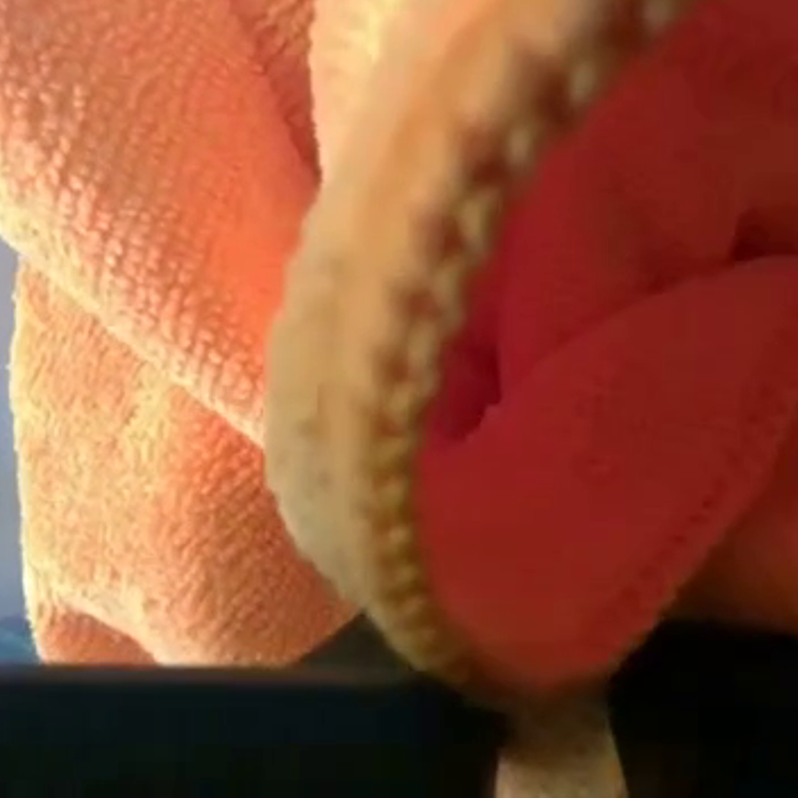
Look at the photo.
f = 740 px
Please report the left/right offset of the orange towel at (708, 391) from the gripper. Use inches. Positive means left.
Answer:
-0.5
